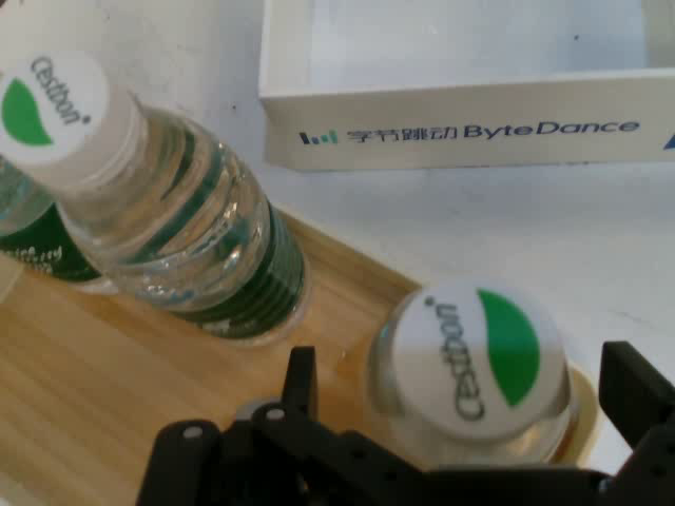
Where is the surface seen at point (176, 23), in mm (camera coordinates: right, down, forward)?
(-96, -136, 383)

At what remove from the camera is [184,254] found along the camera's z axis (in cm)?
19.3

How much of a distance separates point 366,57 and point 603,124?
0.134 m

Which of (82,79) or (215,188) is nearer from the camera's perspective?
(82,79)

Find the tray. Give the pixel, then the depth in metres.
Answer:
(96, 381), 0.328 metres

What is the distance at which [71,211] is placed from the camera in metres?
0.173

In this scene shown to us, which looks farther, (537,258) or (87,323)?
(87,323)

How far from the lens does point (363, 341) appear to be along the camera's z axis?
1.014 feet

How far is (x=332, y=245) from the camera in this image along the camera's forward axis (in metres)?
0.321

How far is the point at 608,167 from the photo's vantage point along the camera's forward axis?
0.316 m

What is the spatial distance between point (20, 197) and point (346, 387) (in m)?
0.163

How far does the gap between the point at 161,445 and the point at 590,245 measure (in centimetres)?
24.7

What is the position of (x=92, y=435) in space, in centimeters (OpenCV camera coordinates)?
(-12.3, 9.2, 32.1)

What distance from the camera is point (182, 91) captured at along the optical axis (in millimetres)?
369

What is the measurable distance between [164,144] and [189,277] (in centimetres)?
4.9

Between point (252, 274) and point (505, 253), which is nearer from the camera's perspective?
point (252, 274)

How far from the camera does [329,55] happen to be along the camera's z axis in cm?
35.8

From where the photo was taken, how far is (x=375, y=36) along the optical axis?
1.169 feet
